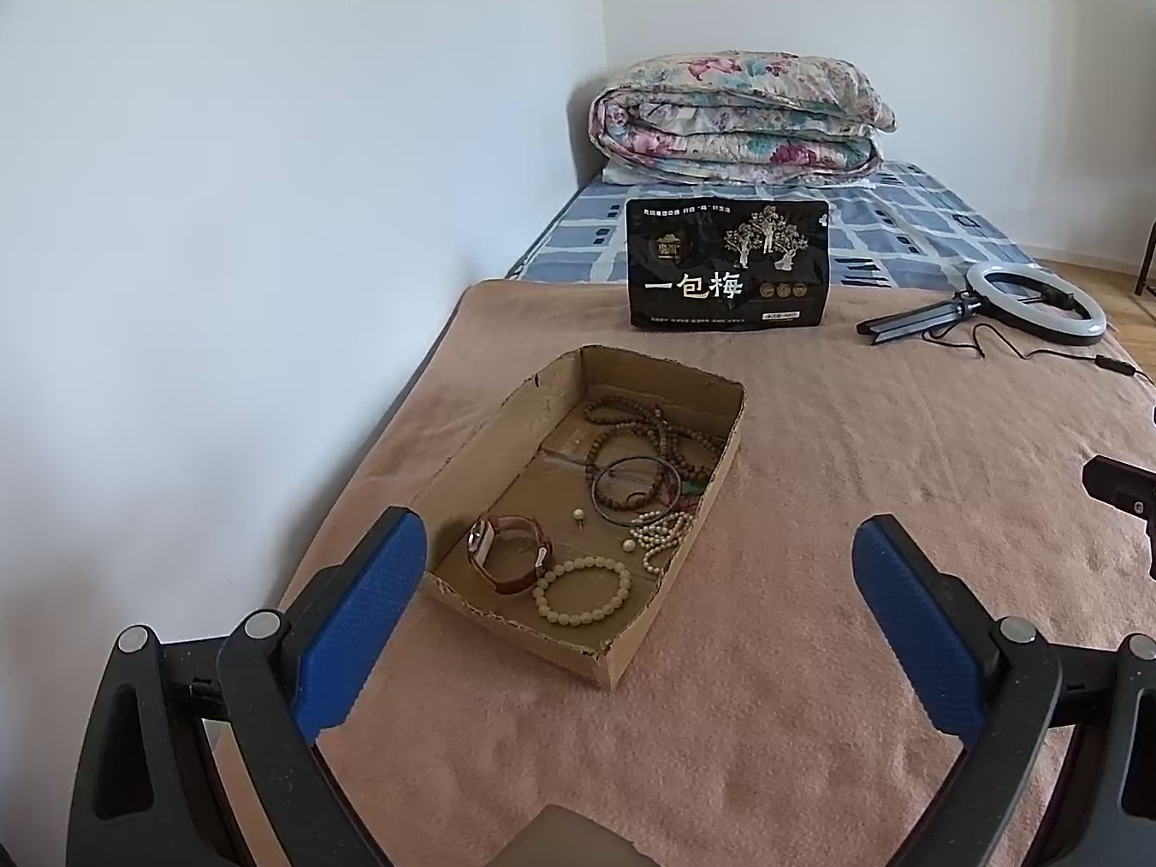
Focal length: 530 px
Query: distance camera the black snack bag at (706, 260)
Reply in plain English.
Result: The camera depth at the black snack bag at (706, 260) is 0.577 m.
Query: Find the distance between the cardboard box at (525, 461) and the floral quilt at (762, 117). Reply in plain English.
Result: The estimated distance from the floral quilt at (762, 117) to the cardboard box at (525, 461) is 1.016 m.
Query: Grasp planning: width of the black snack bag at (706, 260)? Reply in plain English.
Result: The black snack bag at (706, 260) measures 0.147 m across.
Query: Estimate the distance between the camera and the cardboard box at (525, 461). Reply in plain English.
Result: From where the picture was taken, the cardboard box at (525, 461) is about 0.432 m away.
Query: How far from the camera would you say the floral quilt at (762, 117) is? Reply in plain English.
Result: The range from the camera to the floral quilt at (762, 117) is 1.103 m.
